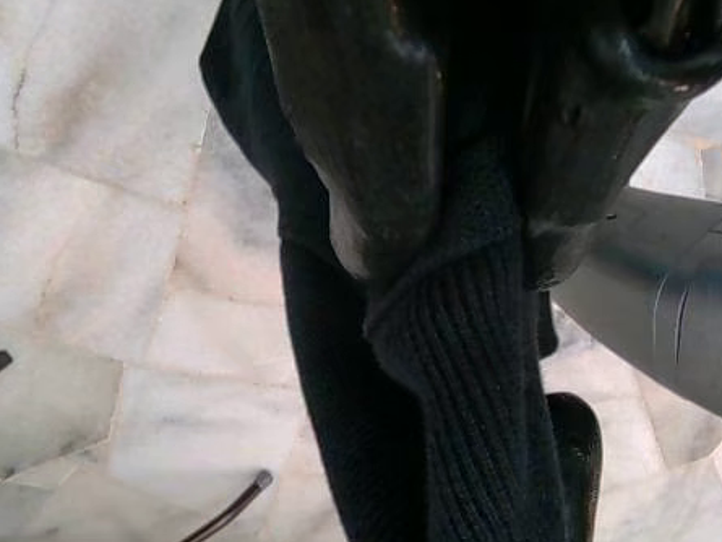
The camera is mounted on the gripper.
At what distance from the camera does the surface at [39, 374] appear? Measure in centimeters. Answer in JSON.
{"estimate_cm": 96.1}

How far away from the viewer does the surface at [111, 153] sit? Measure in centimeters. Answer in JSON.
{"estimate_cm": 80.7}

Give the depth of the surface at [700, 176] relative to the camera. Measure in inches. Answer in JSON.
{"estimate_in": 33.5}

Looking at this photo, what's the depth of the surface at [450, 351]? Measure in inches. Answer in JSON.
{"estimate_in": 2.6}

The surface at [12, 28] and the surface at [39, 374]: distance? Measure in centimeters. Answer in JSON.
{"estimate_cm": 47.4}

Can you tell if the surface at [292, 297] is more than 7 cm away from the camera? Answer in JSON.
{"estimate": true}

